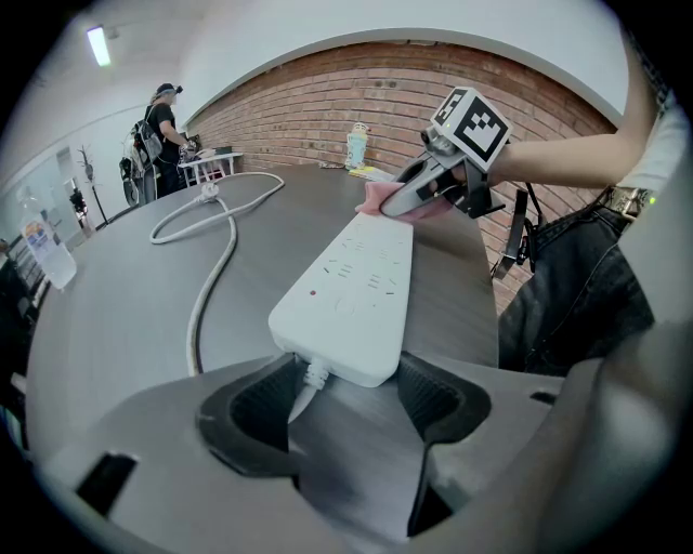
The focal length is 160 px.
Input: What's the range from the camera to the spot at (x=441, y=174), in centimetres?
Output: 16.1 cm
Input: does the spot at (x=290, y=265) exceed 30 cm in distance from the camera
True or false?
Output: false
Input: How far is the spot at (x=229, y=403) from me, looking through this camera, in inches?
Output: 1.4 in
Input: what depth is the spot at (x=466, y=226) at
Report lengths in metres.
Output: 0.368 m
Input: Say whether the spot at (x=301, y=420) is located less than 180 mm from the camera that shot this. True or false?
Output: true
